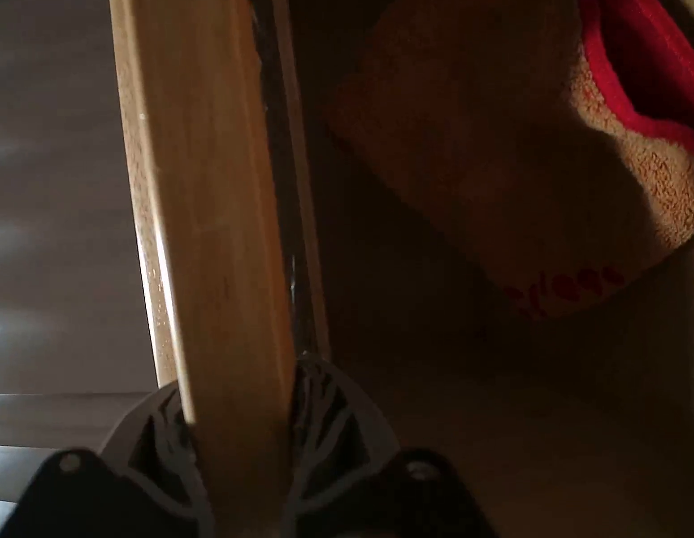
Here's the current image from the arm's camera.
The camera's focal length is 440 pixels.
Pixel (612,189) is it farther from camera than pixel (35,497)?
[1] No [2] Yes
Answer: [2] Yes
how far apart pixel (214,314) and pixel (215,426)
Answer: 27 millimeters.
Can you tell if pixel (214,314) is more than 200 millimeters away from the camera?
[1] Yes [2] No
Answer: [2] No
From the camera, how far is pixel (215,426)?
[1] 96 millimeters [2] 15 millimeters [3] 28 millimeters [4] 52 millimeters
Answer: [1] 96 millimeters
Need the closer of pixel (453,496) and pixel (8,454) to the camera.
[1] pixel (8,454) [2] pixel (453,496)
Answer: [2] pixel (453,496)
